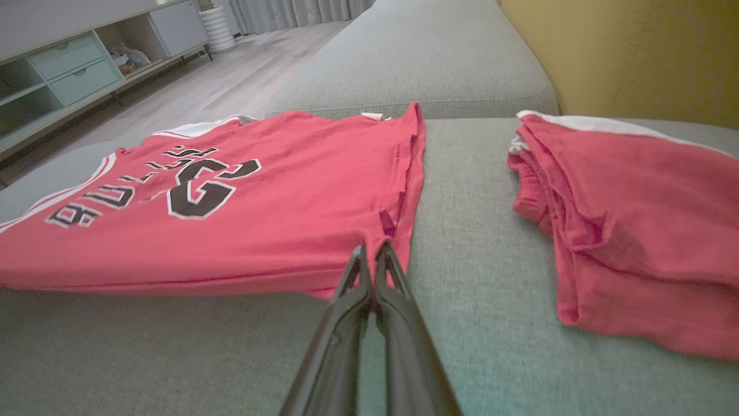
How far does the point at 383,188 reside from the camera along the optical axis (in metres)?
0.216

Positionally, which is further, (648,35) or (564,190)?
(648,35)

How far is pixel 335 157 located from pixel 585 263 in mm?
204

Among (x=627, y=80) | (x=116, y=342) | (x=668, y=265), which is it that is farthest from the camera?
(x=627, y=80)

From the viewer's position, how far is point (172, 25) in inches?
86.26

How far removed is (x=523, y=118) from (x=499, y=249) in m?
0.108

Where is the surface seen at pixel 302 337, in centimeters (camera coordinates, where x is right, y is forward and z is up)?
(-3.8, 15.9, -6.0)

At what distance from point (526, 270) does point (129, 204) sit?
31.8cm

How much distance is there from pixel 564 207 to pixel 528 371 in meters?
0.089

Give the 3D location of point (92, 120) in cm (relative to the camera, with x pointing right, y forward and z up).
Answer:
(-197.6, 193.3, 78.6)

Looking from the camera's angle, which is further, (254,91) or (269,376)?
(254,91)

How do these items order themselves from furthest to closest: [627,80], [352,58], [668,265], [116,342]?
1. [352,58]
2. [627,80]
3. [116,342]
4. [668,265]

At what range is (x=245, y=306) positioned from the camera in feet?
0.580

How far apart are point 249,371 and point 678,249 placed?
0.748ft

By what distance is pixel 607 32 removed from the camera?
364mm

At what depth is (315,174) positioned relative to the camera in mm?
241

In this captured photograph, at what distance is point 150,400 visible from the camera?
0.150 meters

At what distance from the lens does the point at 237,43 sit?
3122 mm

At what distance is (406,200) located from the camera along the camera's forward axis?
211 millimetres

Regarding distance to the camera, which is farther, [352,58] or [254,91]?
[254,91]

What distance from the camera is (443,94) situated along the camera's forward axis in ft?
1.544

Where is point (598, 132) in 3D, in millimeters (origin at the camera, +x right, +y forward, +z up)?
(156, 190, 68)

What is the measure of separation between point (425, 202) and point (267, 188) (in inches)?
5.09
